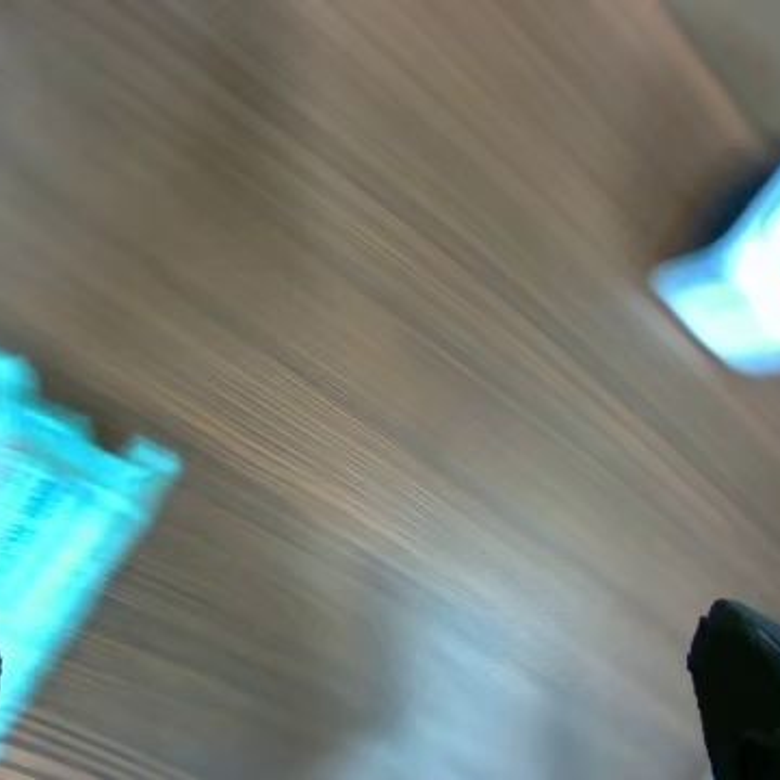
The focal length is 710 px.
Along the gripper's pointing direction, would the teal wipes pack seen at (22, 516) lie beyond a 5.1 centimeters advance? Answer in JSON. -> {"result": true}
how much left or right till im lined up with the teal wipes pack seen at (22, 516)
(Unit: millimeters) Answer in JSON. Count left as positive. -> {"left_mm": 110}
